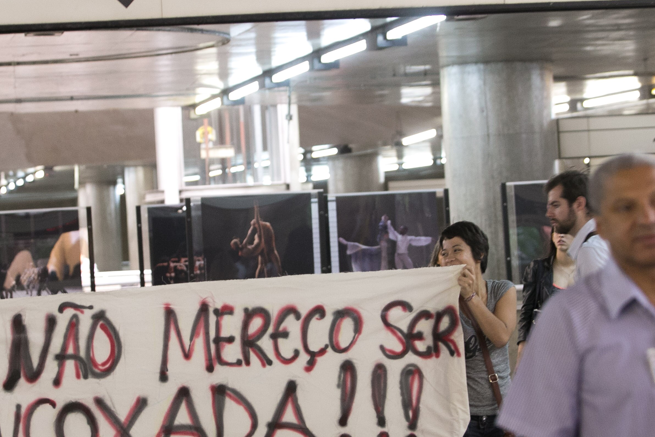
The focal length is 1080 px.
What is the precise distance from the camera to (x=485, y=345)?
5.20 metres

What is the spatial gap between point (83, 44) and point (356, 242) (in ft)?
16.8

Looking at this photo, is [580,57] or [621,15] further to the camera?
[580,57]

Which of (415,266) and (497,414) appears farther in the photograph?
(415,266)

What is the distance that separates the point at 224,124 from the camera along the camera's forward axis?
22265 millimetres

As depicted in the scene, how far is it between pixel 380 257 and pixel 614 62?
945 centimetres

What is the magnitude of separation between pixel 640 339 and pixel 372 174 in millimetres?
37129

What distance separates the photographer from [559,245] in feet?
17.7

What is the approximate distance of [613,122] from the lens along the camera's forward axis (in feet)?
59.9

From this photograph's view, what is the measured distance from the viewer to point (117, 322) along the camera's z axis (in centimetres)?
530

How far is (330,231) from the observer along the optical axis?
13085 millimetres

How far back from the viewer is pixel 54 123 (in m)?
27.0

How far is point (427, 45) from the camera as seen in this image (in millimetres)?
17166

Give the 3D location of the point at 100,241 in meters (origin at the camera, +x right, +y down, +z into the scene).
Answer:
(-8.31, 0.82, 39.22)

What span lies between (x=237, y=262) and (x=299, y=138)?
17325 mm

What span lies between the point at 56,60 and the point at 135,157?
411 inches

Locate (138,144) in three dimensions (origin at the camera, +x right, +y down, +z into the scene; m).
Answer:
(-4.82, -1.89, 27.38)

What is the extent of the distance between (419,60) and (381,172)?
812 inches

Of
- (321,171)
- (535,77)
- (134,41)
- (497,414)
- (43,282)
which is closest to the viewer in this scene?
(497,414)

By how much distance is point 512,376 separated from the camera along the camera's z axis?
7.92 meters

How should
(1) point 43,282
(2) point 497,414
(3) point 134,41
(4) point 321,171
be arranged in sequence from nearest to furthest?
(2) point 497,414
(1) point 43,282
(3) point 134,41
(4) point 321,171

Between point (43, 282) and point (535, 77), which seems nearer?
point (43, 282)

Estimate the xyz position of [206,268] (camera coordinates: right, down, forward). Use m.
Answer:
(-1.40, 0.57, 12.47)
